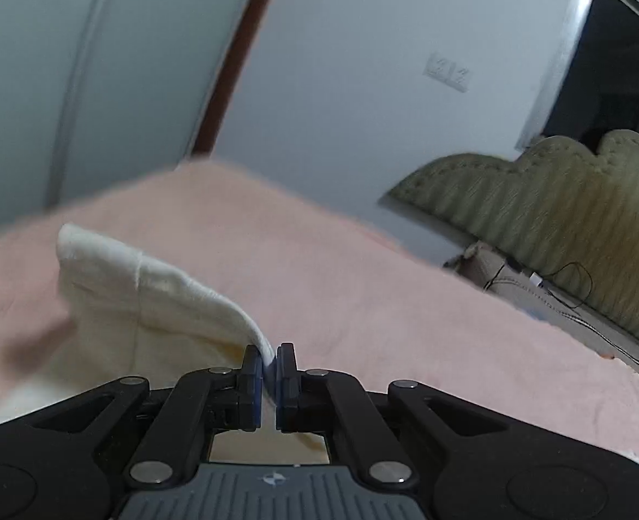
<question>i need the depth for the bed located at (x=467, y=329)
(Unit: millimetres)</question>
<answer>627</answer>
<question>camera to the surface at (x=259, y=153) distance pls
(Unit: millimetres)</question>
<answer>1710</answer>
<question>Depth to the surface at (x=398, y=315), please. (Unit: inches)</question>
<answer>22.6</answer>
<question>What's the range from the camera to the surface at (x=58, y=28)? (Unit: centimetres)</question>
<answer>62.0</answer>
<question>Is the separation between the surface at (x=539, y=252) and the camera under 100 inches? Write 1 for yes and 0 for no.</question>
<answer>1</answer>
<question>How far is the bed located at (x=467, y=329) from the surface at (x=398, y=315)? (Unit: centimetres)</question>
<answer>14.6</answer>
